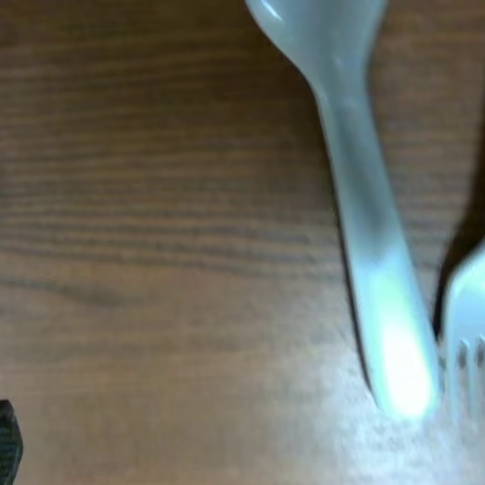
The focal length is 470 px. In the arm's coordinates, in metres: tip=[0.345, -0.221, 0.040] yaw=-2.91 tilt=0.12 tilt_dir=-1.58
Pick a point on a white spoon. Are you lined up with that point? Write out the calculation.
White spoon: pixel (323, 30)
Going straight down, the gripper lands at: (239, 323)
Offset right in the picture ≈ 0.021 m
Offset up in the picture ≈ 0.080 m
Picture right, in the arm's axes = (cos(yaw), sin(yaw)) = (cos(-2.91), sin(-2.91)) = (-0.973, -0.230)
Picture up, in the arm's axes = (-sin(yaw), cos(yaw)) = (0.230, -0.973)
Move = offset right × picture right + offset up × picture up = 0.021 × (-0.973, -0.230) + 0.080 × (0.230, -0.973) = (-0.002, -0.083) m
Target = tip + move = (0.345, -0.221) + (-0.002, -0.083) = (0.343, -0.304) m
Distance to move = √((-0.002)² + (-0.083)²) = 0.083 m
Lined up (within 0.02 m)? 0.083 ≥ 0.02, so no
